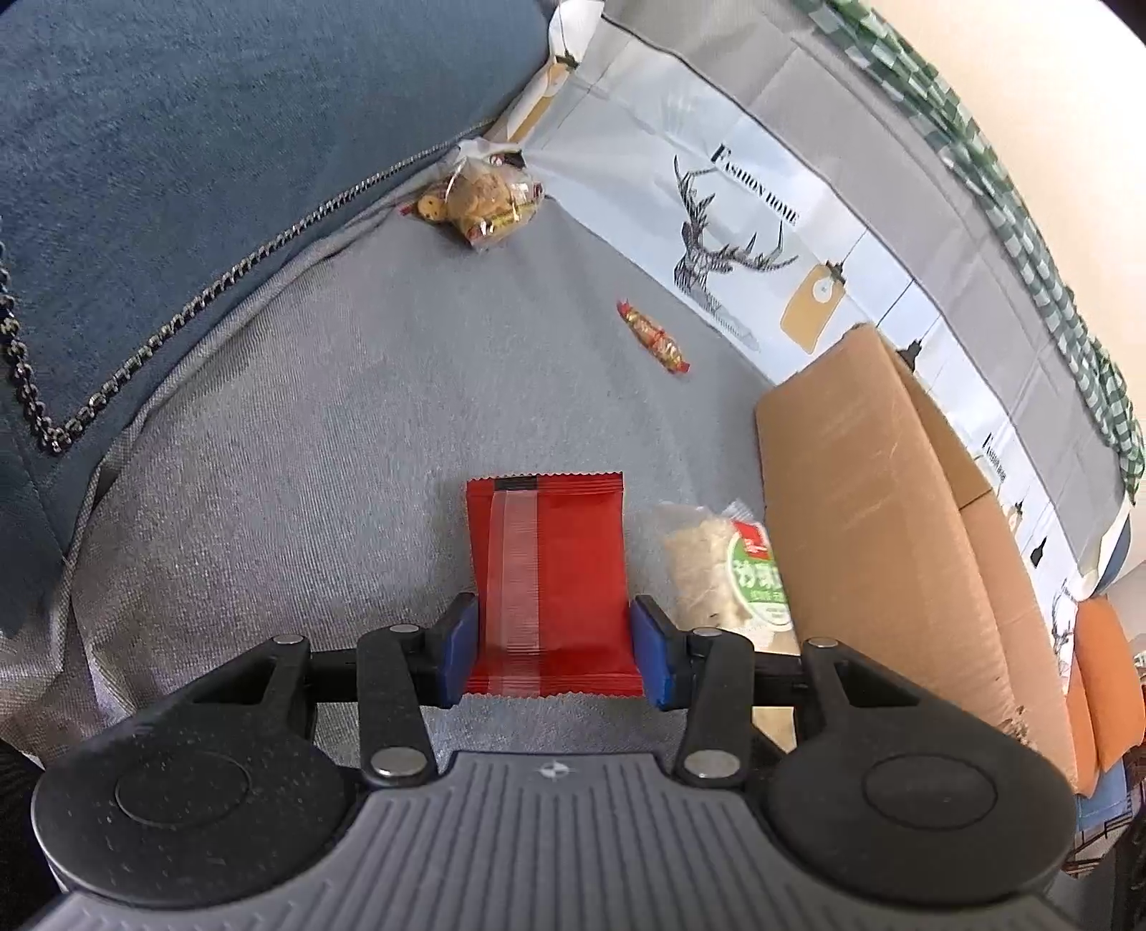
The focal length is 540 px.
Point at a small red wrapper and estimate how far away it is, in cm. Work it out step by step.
Location: (652, 337)
Endpoints: (618, 302), (687, 371)
Size in the image = √((687 - 618)² + (371 - 302)²) = 98 px
Actual size ≈ 7.3 cm
Distance = focal length × actual size / size in the image = 540 × 7.3 / 98 = 40.2 cm
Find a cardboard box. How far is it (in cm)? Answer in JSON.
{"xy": [859, 516], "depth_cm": 27.2}
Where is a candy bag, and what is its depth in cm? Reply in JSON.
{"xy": [488, 201], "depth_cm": 29.5}
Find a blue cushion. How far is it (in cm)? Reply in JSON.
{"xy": [180, 165], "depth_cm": 8.6}
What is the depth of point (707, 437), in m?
0.359
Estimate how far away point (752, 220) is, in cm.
53.2
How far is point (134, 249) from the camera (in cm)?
8.6
